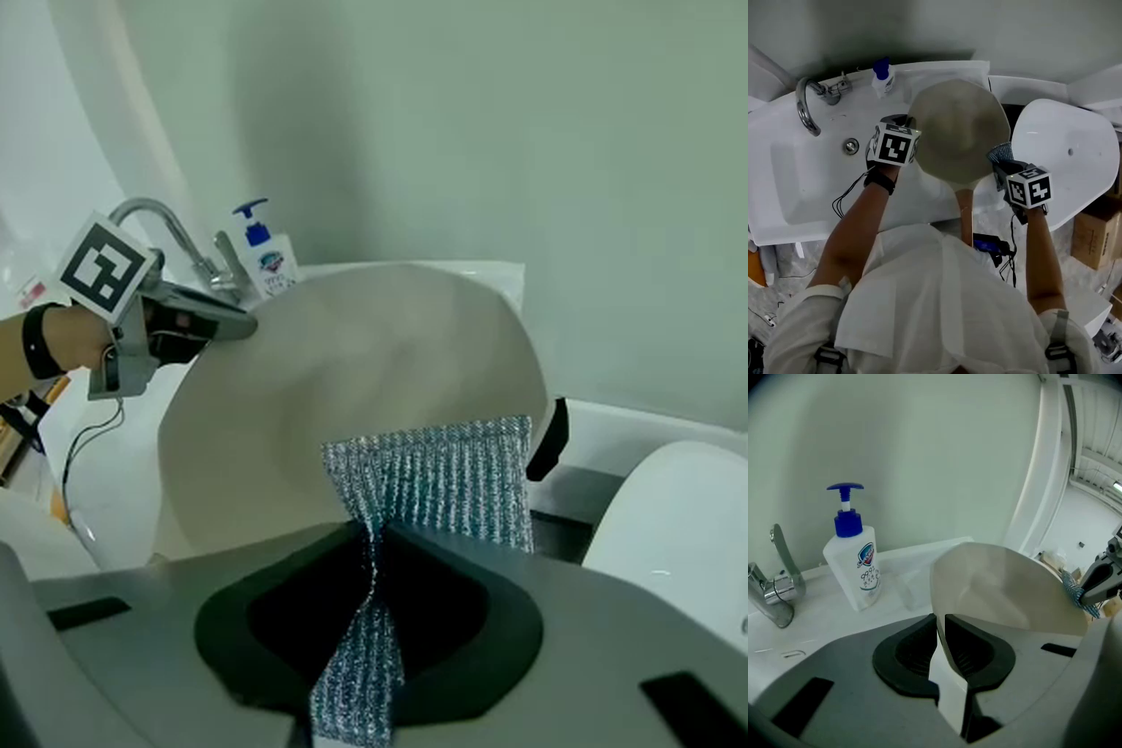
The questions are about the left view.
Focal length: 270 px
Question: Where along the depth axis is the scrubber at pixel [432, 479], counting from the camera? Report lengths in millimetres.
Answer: Approx. 110 millimetres

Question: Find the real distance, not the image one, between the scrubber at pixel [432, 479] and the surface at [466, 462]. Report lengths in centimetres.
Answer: Approx. 1.6 centimetres

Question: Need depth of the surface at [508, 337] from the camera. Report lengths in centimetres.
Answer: Approx. 20.4 centimetres

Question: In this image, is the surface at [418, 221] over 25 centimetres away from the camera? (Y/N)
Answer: Y

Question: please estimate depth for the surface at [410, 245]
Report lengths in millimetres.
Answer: Approx. 463 millimetres

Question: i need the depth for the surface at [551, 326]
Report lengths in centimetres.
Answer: Approx. 44.2 centimetres

